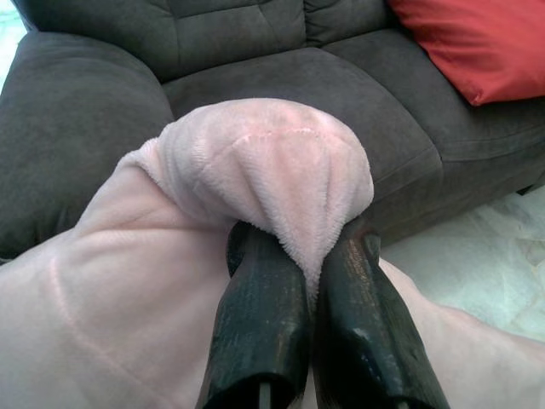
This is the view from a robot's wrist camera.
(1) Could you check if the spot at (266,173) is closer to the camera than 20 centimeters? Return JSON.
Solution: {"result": true}
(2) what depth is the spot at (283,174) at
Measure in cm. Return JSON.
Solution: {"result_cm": 6.9}
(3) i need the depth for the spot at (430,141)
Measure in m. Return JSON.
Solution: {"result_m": 0.701}
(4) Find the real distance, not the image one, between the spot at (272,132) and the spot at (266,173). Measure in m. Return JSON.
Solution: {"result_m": 0.011}
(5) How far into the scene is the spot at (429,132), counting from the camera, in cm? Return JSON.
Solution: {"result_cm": 71.0}
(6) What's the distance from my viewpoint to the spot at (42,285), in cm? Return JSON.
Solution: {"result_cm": 11.7}
